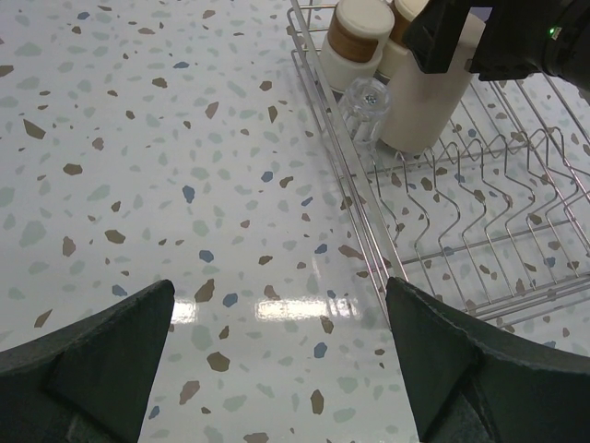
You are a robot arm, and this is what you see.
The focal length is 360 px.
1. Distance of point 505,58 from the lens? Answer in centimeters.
27.4 cm
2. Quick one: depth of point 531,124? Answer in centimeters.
51.9 cm
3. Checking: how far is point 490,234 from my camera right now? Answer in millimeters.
433 mm
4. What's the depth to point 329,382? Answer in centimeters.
33.8 cm
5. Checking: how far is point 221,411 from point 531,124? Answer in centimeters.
55.1 cm
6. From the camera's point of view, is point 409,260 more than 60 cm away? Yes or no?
no
